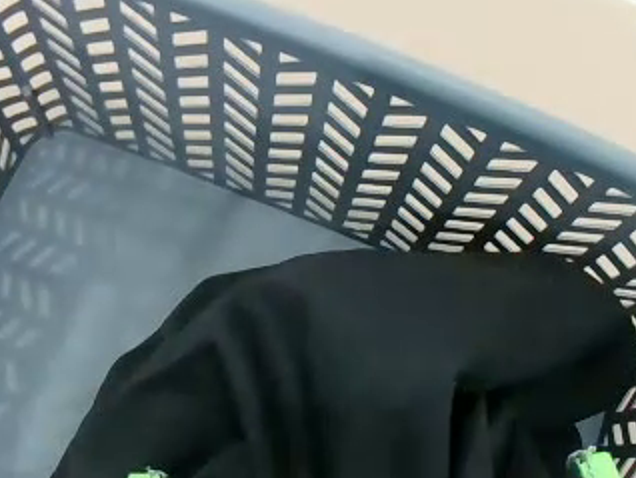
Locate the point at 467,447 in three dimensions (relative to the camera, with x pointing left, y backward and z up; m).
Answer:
(-0.034, -0.159, -0.048)

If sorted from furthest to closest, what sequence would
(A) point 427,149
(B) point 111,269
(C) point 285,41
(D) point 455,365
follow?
(B) point 111,269 → (A) point 427,149 → (C) point 285,41 → (D) point 455,365

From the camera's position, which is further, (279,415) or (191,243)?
(191,243)

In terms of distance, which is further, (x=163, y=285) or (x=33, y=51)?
(x=163, y=285)

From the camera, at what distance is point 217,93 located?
235mm

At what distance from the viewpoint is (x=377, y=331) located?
0.169 meters

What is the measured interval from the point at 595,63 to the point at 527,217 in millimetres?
163

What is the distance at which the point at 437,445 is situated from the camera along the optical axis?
0.150 metres

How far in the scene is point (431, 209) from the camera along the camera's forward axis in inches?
9.99

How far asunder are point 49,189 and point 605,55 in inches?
11.07

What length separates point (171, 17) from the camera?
0.665 feet

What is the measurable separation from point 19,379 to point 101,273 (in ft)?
0.181

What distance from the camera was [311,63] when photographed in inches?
7.87

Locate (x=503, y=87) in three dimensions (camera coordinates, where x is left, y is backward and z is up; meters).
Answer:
(-0.089, -0.338, 0.074)

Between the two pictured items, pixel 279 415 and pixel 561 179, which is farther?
pixel 561 179

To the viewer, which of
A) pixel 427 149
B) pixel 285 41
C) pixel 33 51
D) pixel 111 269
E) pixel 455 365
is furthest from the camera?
pixel 111 269

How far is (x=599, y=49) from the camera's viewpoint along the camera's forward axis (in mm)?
353

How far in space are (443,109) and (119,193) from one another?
15.8 centimetres

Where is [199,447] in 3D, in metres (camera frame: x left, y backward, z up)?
(0.029, -0.170, -0.050)

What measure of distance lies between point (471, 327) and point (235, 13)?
0.105m

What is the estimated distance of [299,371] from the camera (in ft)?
0.558

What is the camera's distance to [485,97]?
0.624 ft
